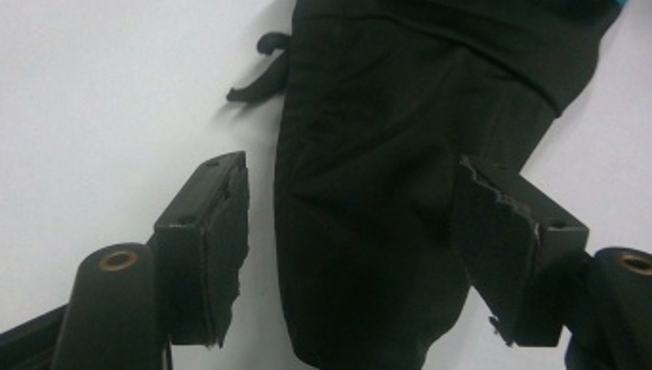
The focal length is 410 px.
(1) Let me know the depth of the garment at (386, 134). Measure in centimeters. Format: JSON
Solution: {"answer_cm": 19.4}
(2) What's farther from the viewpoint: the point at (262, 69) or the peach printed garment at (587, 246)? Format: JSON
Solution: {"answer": null}
